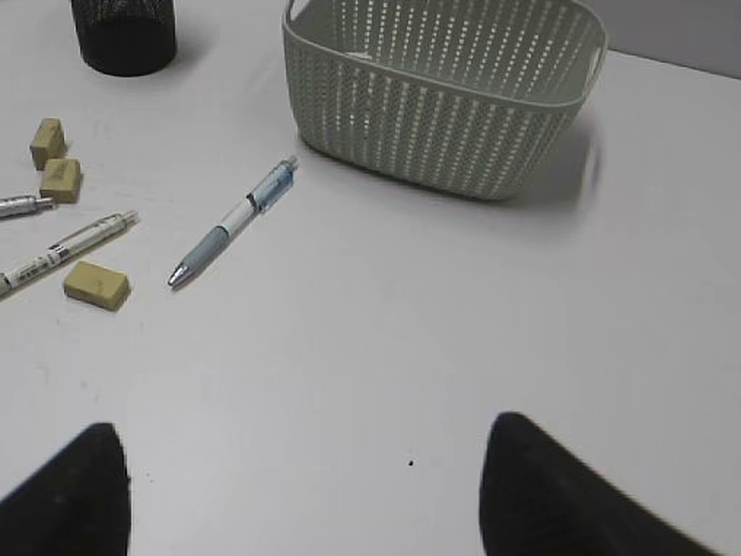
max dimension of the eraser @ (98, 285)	3.6 centimetres.
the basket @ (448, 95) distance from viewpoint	44.0 centimetres.
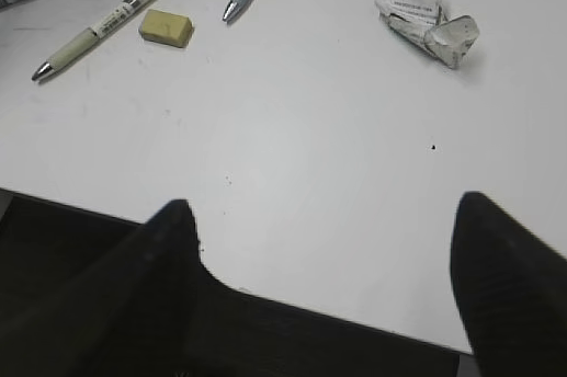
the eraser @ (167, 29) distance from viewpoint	39.0 centimetres.
